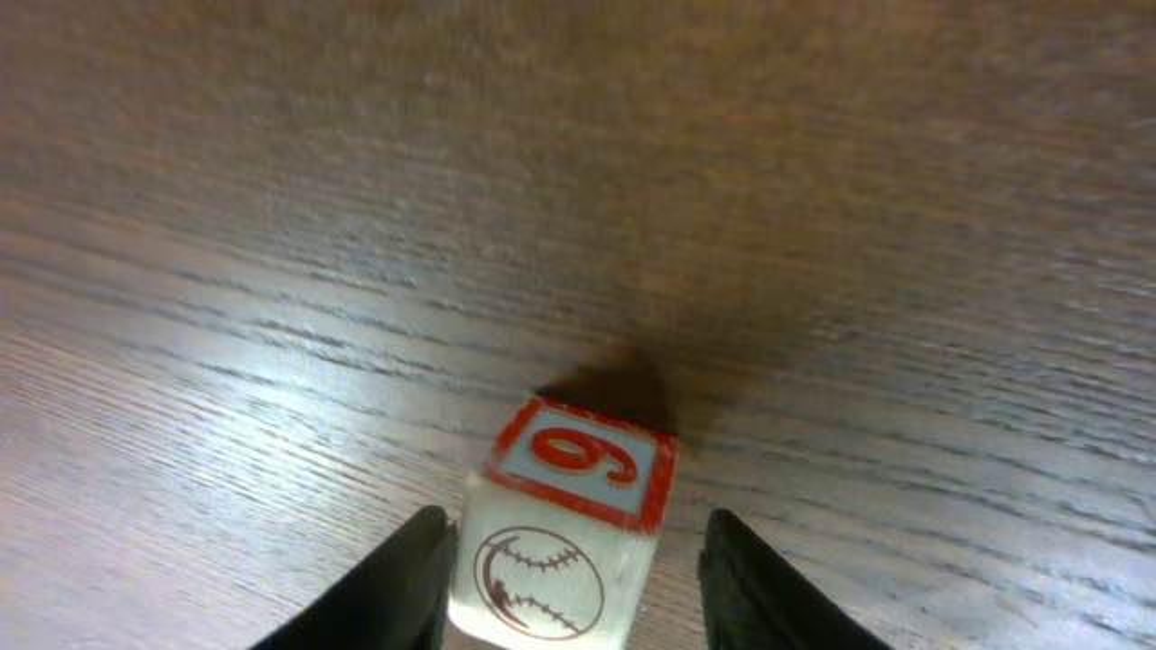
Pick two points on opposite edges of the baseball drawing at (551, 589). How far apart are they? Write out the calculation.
Physical span ≈ 2.0 cm
Endpoints: (477, 552), (599, 614)
Span in pixels = √((599 − 477)² + (614 − 552)²) = 137 px
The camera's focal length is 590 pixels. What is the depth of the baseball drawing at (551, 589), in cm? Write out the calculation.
Distance from the camera = focal length × physical span / span in pixels = 590 × 2.0 / 137 = 8.6 cm
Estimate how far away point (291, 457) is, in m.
0.136
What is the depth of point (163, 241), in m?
0.127
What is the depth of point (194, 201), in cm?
12.2
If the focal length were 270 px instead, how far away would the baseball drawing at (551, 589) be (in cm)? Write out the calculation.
Distance from the camera = focal length × physical span / span in pixels = 270 × 2.0 / 137 = 3.9 cm
